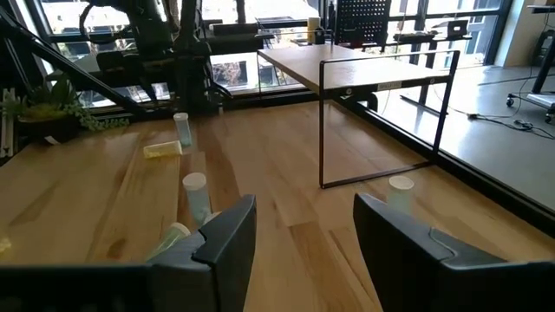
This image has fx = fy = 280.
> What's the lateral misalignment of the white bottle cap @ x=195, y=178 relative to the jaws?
11.6 centimeters left
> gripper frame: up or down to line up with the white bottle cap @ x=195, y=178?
down
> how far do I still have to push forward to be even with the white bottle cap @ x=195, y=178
20.9 centimeters
